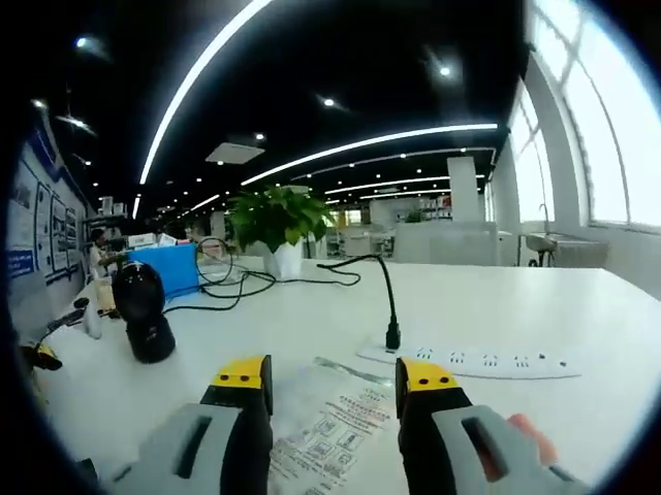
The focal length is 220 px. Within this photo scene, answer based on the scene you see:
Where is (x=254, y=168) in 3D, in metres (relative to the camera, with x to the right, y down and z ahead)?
(-2.109, -2.068, 4.631)

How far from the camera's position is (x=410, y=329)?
0.306 m

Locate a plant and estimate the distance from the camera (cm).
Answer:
(275, 220), 64.4 cm

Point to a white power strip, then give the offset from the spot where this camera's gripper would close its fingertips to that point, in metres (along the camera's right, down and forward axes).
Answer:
[467, 361], offset (0.133, 0.068, 0.075)

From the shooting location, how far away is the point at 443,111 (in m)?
2.661

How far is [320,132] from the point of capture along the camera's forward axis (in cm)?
350.3

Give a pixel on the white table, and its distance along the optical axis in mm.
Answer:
[486,309], 324 mm

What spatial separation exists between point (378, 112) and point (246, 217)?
324.7cm

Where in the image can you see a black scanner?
[144, 312]

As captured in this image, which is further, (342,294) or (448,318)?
(342,294)

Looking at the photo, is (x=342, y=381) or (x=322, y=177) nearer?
(x=342, y=381)

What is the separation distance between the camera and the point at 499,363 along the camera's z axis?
18.1cm

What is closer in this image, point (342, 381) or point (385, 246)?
point (342, 381)

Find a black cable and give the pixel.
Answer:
[391,297]

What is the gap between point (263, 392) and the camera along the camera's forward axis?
0.242 feet

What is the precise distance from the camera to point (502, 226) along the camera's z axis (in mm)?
3996

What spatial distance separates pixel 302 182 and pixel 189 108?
3.786 m

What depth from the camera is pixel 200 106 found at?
2.078 m

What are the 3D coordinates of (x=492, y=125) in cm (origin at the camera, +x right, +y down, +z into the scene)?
(252.1, -220.6, 257.7)

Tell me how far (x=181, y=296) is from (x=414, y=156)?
5.152 m

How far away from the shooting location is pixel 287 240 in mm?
636

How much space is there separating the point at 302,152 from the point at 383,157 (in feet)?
6.108

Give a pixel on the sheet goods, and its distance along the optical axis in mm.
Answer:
(328,427), 127 mm
